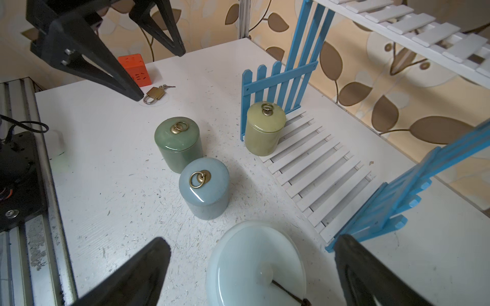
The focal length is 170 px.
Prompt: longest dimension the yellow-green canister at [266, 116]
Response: about 110 mm

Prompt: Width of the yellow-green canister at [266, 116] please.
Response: about 67 mm

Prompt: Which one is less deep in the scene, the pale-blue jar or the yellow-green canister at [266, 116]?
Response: the pale-blue jar

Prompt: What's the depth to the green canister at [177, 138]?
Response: about 309 mm

